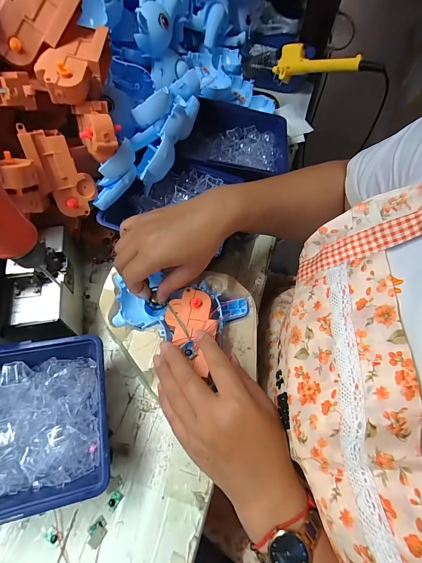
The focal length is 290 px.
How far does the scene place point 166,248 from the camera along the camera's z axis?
0.275 m

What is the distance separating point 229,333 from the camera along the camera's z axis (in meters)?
0.332

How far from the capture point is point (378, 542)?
15.4 centimetres

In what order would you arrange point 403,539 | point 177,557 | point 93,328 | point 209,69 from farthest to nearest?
point 209,69
point 93,328
point 177,557
point 403,539

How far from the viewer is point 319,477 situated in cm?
19.2

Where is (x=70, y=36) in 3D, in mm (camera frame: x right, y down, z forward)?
(-146, -254, 300)

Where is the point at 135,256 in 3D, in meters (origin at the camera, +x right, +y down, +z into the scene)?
(-0.074, -0.025, 0.285)

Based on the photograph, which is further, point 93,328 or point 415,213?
point 93,328

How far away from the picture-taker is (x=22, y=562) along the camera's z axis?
10.34 inches

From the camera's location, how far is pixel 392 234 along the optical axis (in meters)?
0.218

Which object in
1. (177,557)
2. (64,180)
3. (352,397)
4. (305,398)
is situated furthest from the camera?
(64,180)

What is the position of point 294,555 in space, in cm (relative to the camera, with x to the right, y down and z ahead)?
(5.9, 19.4, 20.5)

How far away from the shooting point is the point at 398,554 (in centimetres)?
14.7

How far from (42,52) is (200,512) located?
0.486 metres

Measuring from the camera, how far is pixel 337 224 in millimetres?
251

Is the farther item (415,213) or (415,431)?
(415,213)

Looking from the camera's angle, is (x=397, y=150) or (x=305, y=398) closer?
(x=305, y=398)

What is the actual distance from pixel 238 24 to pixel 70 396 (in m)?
0.705

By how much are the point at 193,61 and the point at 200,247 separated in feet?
1.495

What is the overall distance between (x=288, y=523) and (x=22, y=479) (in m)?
0.232

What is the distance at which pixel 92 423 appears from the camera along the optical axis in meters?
0.295

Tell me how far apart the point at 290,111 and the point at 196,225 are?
428 millimetres

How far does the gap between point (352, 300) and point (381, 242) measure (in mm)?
49
